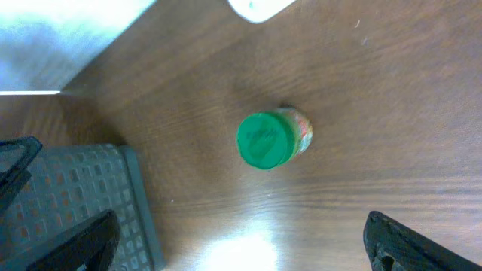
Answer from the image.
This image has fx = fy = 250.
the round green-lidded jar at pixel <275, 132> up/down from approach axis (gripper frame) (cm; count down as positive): 3.6
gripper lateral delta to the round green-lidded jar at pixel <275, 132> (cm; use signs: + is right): 3.8
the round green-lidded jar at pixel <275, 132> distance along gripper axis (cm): 17.0
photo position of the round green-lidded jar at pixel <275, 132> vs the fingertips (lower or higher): higher
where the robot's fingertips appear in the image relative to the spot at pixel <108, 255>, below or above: above
